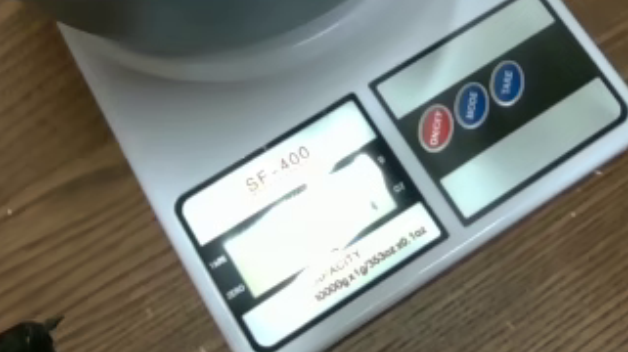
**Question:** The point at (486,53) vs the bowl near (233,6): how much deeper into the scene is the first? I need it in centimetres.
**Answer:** about 5.7cm

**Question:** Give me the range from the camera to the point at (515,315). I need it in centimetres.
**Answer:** about 20.0cm

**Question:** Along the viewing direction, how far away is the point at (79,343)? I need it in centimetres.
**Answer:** about 21.7cm

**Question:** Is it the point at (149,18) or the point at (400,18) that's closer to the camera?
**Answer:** the point at (149,18)

